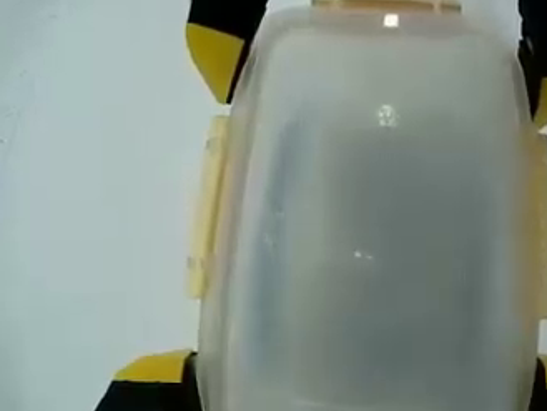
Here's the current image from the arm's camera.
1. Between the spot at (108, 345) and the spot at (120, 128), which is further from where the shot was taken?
spot at (120, 128)
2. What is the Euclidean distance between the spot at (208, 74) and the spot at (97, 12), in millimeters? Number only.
292
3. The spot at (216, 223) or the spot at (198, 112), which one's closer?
spot at (216, 223)
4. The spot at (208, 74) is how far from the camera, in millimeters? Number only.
110
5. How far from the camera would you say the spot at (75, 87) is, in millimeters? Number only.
266
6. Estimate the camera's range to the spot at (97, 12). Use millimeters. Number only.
293
